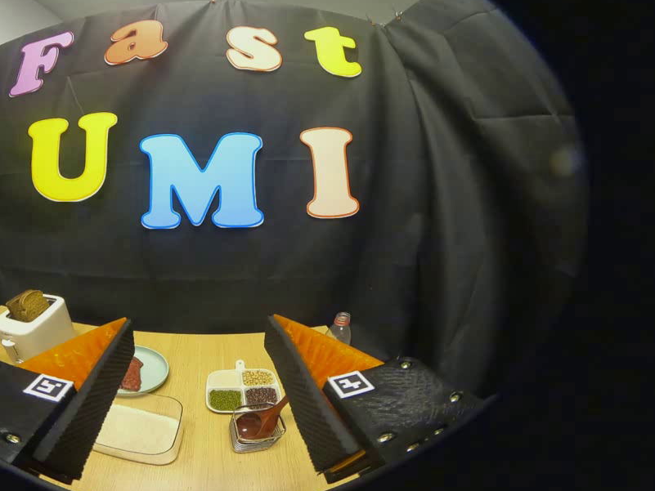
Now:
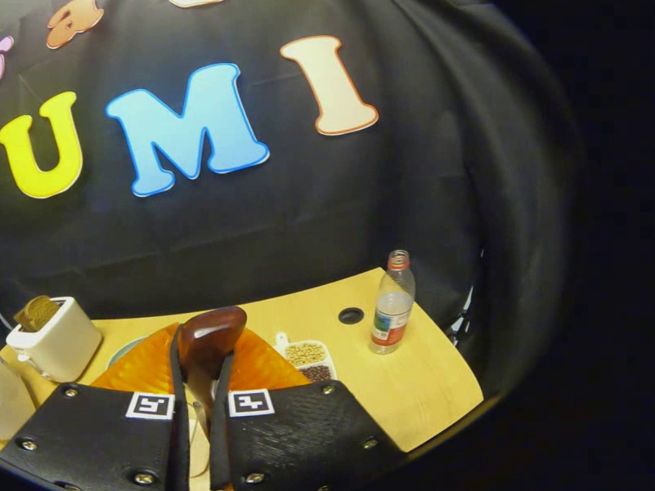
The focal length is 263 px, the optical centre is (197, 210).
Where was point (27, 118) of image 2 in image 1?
[63, 122]
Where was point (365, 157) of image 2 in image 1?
[339, 240]
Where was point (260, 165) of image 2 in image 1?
[253, 228]
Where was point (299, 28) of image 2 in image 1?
[323, 115]
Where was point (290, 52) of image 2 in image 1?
[308, 138]
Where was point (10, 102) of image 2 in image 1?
[50, 99]
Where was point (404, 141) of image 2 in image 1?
[375, 230]
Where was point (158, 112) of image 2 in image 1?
[184, 160]
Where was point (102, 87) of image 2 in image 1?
[143, 120]
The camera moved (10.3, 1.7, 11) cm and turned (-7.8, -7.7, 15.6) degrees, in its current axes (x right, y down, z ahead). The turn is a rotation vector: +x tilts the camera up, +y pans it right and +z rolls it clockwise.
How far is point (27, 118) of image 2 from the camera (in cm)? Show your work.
In image 1: (63, 122)
Lens distortion: too large to triangulate
Depth: about 63.8 cm
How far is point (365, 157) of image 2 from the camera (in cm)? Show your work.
In image 1: (339, 240)
Lens distortion: too large to triangulate
Depth: about 55.0 cm
